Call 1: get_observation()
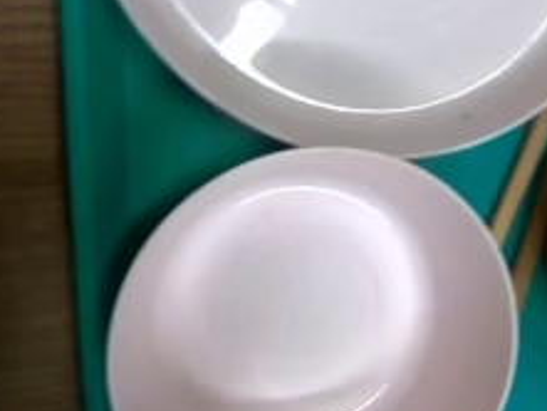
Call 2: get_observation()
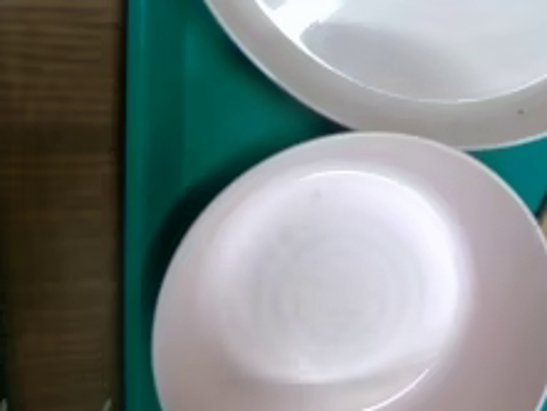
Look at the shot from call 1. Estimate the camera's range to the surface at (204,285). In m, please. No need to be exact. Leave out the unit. 0.26
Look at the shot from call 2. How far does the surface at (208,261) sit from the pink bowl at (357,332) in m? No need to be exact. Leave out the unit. 0.06
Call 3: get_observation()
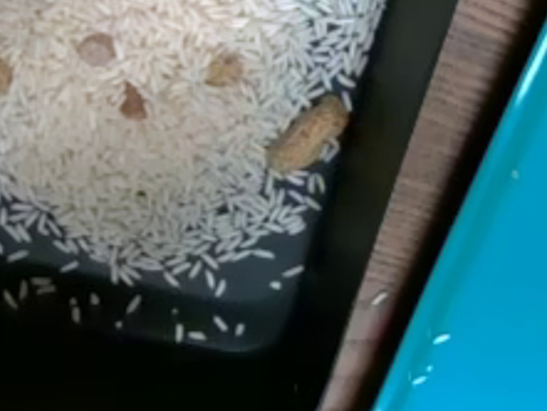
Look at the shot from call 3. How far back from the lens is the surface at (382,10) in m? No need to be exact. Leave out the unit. 0.23
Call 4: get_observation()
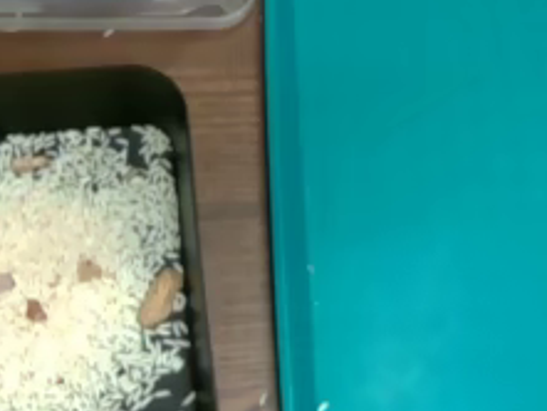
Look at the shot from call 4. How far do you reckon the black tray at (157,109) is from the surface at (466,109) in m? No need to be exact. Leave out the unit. 0.15
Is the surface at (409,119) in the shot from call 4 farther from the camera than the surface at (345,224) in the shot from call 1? Yes
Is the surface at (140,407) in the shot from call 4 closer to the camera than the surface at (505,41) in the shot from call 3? No
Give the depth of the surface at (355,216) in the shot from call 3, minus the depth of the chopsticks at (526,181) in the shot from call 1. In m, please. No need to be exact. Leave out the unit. -0.04
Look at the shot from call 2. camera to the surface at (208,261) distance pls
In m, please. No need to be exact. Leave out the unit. 0.25
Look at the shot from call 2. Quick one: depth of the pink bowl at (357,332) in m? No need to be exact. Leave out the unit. 0.27
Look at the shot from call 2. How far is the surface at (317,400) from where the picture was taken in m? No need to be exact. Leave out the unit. 0.27
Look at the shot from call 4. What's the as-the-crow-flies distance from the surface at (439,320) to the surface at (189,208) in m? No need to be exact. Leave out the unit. 0.12
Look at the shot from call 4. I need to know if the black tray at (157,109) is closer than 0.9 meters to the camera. Yes
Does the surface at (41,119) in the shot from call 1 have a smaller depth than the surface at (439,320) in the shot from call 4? Yes
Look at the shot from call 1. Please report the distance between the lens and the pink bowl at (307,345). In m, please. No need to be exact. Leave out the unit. 0.27
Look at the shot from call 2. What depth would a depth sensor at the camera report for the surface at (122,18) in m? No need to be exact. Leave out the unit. 0.25
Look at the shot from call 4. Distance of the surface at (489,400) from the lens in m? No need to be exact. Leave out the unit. 0.35
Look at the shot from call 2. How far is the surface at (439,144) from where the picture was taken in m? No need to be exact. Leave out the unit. 0.23
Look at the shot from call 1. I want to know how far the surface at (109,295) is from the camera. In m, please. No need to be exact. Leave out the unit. 0.26
